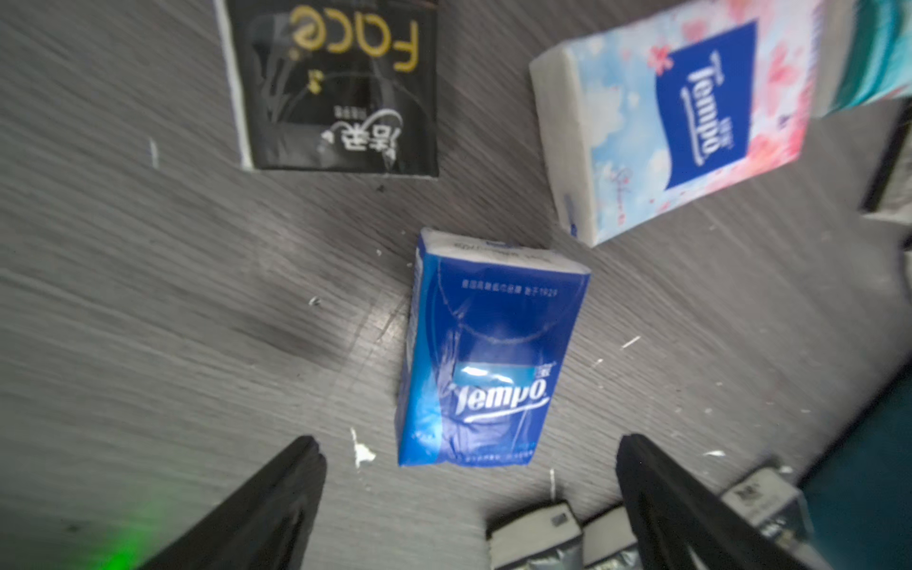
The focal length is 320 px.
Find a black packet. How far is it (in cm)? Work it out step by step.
Position in the image: (340, 83)
Opposite edges: (229, 89), (436, 89)
Span in pixels = 436 − 229 = 207 px
True span ≈ 4.6 cm
Depth = focal length × true span / span in pixels = 320 × 4.6 / 207 = 7.1 cm
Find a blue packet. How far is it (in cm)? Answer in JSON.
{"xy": [488, 355], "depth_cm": 9.0}
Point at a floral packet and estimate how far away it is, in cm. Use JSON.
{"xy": [680, 124], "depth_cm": 8.5}
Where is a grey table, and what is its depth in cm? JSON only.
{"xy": [172, 296], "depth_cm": 9.9}
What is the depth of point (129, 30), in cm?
7.8
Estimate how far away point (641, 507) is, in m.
0.080
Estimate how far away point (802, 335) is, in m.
0.172
